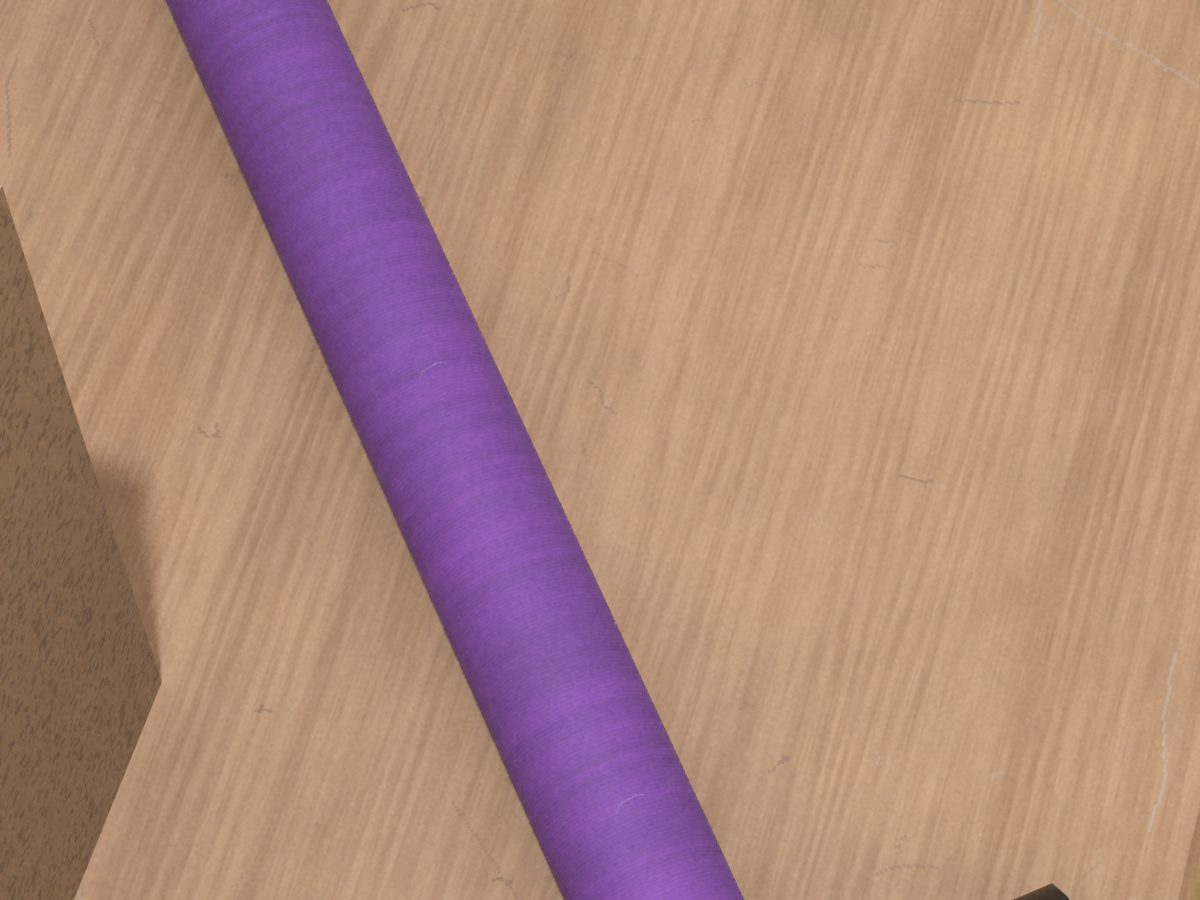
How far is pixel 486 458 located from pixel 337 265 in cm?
4.2

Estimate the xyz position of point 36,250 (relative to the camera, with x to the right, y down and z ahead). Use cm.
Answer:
(-9.4, -3.3, 58.6)

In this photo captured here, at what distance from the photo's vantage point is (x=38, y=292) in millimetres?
583

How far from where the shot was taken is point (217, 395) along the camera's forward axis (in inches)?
22.68

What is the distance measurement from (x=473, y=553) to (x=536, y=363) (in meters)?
0.051

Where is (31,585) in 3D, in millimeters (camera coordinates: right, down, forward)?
(-75, 18, 464)

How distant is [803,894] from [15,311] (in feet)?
0.595

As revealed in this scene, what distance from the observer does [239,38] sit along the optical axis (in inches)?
22.63

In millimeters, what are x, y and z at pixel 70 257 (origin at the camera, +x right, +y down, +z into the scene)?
(-89, -32, 586)

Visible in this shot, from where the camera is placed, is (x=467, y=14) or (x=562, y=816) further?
(x=467, y=14)

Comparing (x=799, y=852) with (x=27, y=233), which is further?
(x=27, y=233)

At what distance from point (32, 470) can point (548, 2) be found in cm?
18.8

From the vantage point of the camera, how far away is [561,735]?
52.7 cm

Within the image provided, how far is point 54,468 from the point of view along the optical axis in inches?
18.01

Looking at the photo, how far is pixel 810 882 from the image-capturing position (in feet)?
1.785

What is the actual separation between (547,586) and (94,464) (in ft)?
0.276

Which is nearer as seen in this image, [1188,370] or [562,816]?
[562,816]

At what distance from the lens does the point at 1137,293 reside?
0.585 meters

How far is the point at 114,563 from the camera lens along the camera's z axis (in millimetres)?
504

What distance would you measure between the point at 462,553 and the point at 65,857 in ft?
0.248

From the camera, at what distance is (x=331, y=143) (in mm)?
566
